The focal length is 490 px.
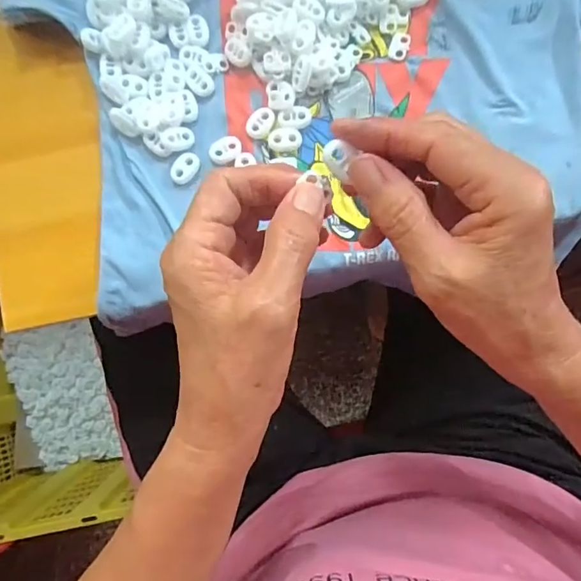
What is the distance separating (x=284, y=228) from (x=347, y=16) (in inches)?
7.81

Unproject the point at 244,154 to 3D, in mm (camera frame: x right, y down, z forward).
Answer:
(-31, -93, 333)

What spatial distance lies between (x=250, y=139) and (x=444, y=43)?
0.485 ft

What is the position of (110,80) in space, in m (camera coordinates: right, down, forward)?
(-0.125, -0.146, 0.338)

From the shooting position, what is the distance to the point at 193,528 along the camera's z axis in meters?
0.230

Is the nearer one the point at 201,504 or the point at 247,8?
the point at 201,504

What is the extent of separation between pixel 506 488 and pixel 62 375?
0.715m

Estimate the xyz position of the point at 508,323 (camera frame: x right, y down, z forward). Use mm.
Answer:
(93, 14, 207)

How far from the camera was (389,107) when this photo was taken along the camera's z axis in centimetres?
33.3

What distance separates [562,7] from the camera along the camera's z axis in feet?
1.070

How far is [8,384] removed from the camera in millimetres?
821

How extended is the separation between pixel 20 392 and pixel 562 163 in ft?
2.772

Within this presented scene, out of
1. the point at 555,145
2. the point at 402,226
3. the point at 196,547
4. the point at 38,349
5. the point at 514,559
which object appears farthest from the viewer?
the point at 38,349

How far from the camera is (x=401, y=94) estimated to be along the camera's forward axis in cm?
33.3

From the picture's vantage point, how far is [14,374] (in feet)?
2.668

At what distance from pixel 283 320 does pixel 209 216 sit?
59 mm

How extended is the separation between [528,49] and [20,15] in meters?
0.343

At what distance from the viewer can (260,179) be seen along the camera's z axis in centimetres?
22.5

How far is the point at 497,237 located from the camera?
199mm

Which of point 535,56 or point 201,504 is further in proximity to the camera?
point 535,56

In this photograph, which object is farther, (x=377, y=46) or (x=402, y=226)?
(x=377, y=46)

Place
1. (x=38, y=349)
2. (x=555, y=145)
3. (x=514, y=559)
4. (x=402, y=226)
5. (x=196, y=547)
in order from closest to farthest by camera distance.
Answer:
(x=402, y=226)
(x=196, y=547)
(x=514, y=559)
(x=555, y=145)
(x=38, y=349)

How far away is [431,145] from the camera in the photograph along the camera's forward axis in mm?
202
